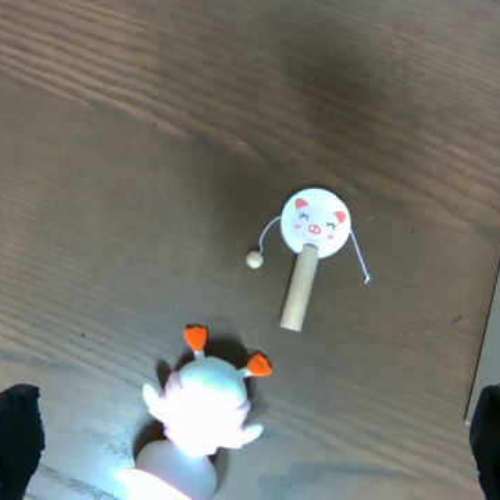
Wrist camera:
The sideways correction needed to align the end effector with the pink-white toy at (202,403) is 2.9 cm to the left.
For the fingertips to be even with the pink-white toy at (202,403), the arm must advance 13.0 cm.
